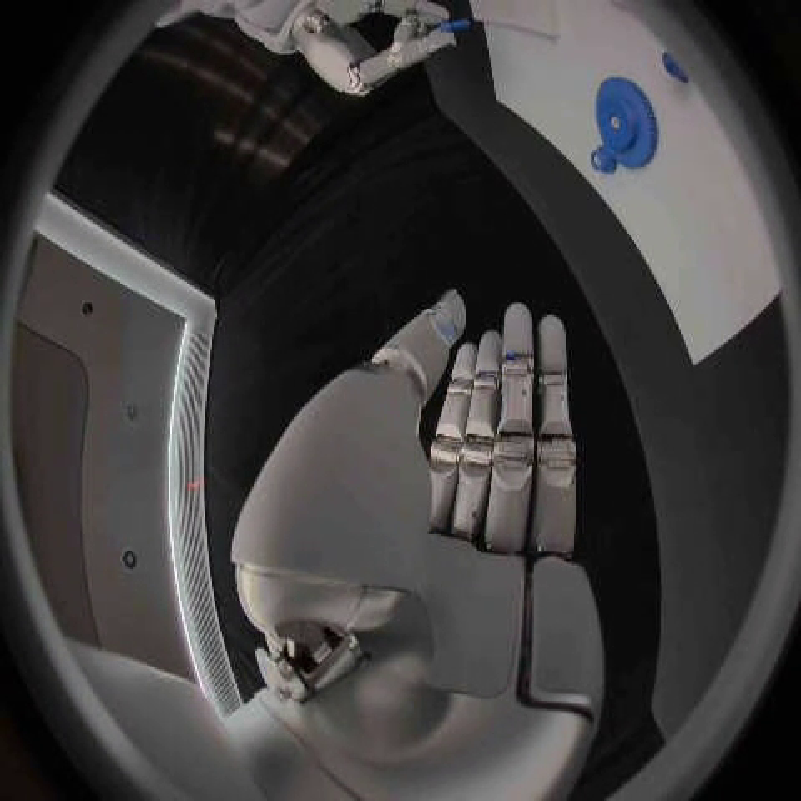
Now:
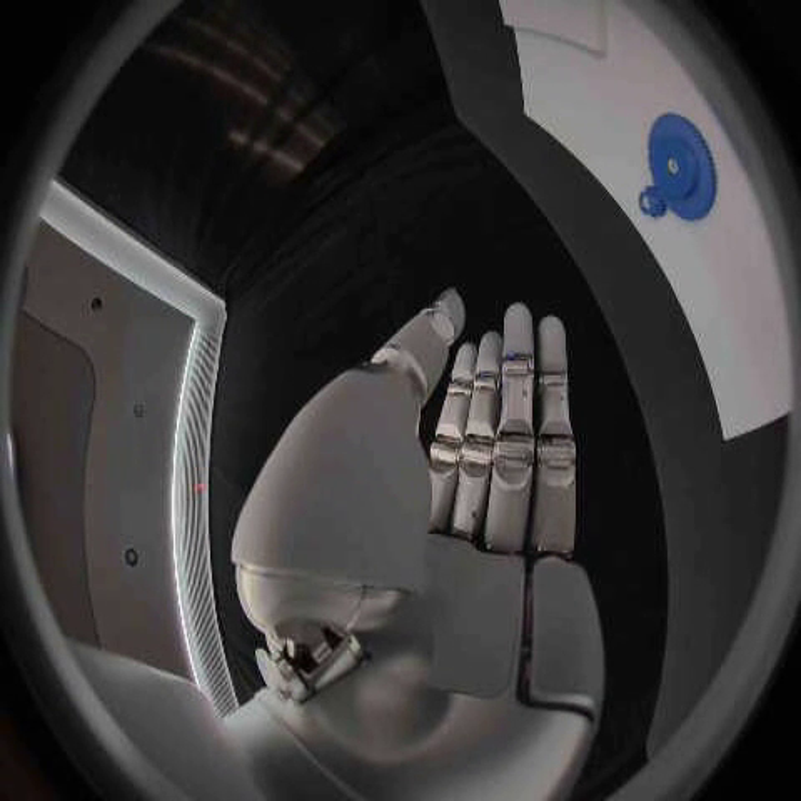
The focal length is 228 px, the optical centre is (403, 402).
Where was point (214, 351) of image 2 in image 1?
[205, 349]
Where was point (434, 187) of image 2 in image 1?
[419, 177]
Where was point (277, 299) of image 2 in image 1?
[267, 294]
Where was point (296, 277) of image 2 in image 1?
[285, 271]
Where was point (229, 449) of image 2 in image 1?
[224, 446]
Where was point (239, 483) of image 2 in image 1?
[235, 478]
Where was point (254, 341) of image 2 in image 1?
[245, 337]
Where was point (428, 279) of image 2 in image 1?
[414, 265]
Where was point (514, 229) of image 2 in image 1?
[497, 213]
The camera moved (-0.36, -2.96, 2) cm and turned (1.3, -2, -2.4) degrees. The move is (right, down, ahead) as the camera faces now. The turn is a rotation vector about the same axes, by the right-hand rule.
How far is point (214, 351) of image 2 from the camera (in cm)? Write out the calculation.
Match in image 1: (205, 349)
Lens distortion: too large to triangulate
Estimated depth ≈ 120.9 cm
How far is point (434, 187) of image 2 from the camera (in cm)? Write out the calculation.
Match in image 1: (419, 177)
Lens distortion: small
Without the rotation = (419, 177) rotated by (-1.3, 2, 2.4) degrees = (436, 187)
Shift in x = 436 - 434 = 2 px, too small to triangulate
Estimated depth ≈ 75.1 cm
